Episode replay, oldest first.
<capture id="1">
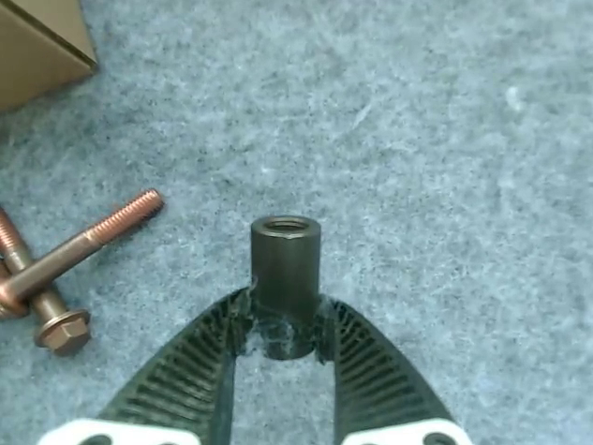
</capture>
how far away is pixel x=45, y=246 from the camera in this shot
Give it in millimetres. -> 180 mm.
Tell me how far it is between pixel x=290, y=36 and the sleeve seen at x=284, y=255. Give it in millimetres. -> 103 mm.
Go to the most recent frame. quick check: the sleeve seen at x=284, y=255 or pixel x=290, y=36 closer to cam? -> The sleeve seen at x=284, y=255.
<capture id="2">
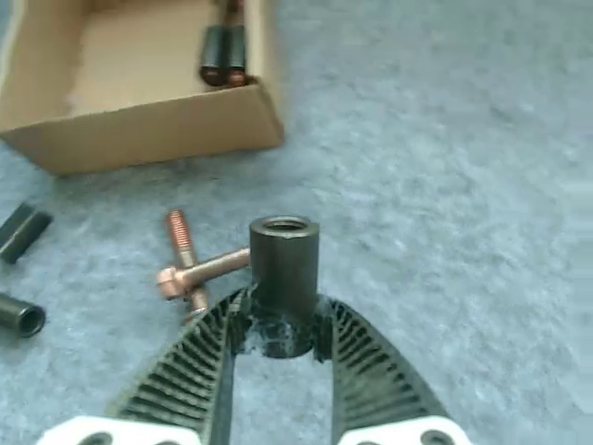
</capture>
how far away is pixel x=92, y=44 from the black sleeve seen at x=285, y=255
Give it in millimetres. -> 282 mm.
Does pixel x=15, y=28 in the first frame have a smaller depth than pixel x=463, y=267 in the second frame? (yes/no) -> Yes.
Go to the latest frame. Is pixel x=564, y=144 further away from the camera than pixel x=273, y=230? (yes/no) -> Yes.
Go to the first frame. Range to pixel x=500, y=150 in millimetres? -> 149 mm.
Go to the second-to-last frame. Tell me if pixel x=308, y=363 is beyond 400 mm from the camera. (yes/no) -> No.
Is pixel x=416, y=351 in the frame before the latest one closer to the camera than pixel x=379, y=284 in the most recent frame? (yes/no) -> Yes.
